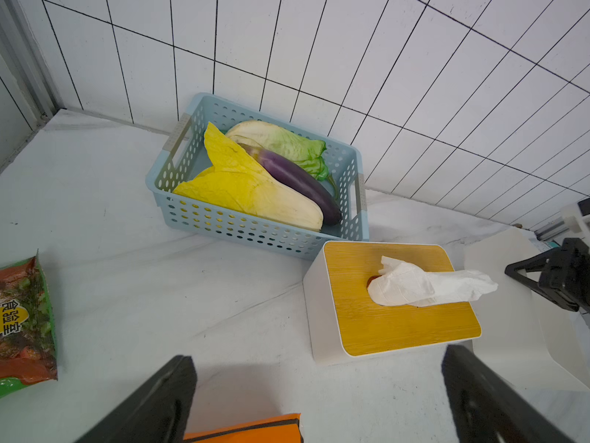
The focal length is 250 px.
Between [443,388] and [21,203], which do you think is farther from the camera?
[443,388]

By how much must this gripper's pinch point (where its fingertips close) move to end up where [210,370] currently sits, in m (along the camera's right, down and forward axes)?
(-0.099, 0.107, 0.189)

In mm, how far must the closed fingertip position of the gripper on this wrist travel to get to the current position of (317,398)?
257

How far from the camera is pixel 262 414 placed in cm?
27.8

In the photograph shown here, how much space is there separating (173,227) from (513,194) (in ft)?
2.440

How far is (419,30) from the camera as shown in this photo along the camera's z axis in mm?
346

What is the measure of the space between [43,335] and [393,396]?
0.400 metres

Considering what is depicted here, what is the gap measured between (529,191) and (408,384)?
55.2 centimetres

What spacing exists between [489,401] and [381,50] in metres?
0.421

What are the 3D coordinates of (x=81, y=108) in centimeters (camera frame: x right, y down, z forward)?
(-35.8, -17.8, 43.3)

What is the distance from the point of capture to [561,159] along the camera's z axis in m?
0.509

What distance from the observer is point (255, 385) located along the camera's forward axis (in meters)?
0.290

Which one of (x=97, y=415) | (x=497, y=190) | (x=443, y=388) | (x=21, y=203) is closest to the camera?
(x=97, y=415)

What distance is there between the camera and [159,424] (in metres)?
0.083

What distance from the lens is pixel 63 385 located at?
0.801 ft

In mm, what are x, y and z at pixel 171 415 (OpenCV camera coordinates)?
(-42, 62, 86)

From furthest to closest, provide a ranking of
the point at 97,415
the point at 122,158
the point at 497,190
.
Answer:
the point at 497,190, the point at 122,158, the point at 97,415

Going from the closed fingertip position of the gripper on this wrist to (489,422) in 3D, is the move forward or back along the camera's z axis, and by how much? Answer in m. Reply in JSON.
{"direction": "back", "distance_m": 0.031}

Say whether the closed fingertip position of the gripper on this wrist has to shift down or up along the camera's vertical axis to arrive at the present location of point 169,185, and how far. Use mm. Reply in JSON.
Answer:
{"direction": "up", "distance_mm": 95}

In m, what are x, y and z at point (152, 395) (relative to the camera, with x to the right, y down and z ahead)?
(-0.044, 0.050, 0.078)

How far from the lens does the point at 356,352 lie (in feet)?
0.824

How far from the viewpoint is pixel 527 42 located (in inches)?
13.96

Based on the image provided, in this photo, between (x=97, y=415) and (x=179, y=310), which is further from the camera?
(x=179, y=310)

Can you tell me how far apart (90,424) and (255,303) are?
185 mm

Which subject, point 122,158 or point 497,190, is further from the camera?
point 497,190

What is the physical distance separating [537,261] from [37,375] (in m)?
0.539

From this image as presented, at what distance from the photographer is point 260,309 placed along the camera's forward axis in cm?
33.7
